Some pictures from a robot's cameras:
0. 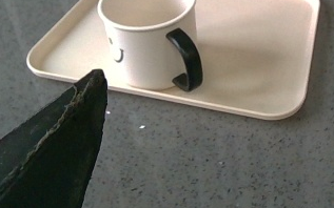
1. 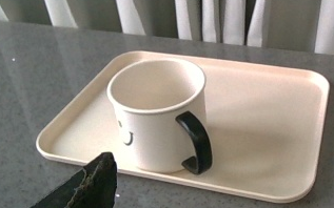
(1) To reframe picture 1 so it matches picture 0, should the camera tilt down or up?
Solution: down
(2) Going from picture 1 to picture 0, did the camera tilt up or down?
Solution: down
